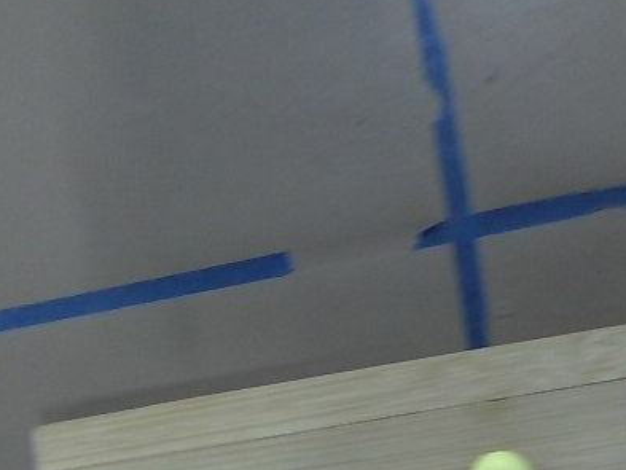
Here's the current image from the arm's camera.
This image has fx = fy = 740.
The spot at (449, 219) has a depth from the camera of 0.299m.
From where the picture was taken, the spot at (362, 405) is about 0.283m away.
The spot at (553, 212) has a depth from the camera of 0.292m.
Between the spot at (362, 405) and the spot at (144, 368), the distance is 0.099m.
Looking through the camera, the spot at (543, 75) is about 0.298m away.
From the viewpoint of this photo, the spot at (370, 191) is 0.307m away.
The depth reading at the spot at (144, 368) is 0.318m.
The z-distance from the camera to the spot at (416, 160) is 0.305m.
